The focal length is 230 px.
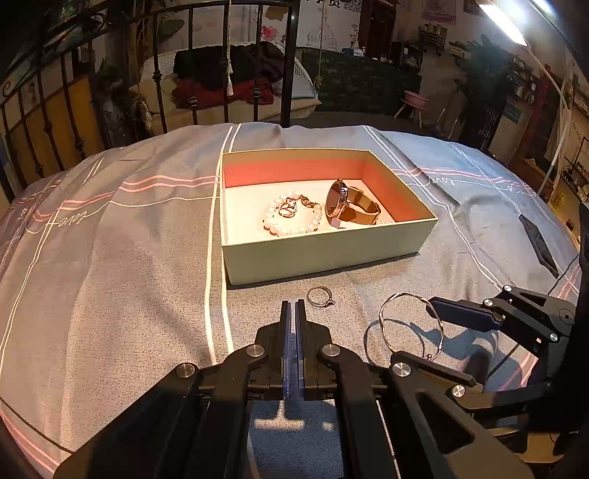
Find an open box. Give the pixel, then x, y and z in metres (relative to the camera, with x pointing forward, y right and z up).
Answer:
(324,254), at (0.175, 0.023, -0.005)

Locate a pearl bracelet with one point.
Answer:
(291, 219)

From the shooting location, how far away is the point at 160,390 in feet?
0.170

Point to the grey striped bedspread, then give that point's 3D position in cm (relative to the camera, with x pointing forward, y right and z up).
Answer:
(110,258), at (17.0, -18.2, -1.0)

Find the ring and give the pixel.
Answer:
[319, 296]

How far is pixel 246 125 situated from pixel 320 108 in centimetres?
212.6

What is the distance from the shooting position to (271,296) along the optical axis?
17.1cm

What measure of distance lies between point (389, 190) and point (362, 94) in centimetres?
259.2

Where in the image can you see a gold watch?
(350, 206)

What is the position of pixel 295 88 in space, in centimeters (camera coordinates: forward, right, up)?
(116.1, 0.9, 99.6)

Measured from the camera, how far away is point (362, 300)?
173 millimetres

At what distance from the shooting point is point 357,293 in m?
0.178

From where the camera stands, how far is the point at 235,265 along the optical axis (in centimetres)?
15.9

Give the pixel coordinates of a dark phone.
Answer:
[539, 245]

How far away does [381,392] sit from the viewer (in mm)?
63

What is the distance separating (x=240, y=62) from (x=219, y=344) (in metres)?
1.572

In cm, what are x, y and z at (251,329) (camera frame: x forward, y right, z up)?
(15.1, -3.1, -5.7)

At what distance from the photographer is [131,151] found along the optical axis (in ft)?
1.033

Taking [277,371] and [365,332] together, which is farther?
[365,332]

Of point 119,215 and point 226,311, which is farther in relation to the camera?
point 119,215

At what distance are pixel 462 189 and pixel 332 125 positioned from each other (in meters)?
1.774

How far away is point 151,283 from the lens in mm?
159
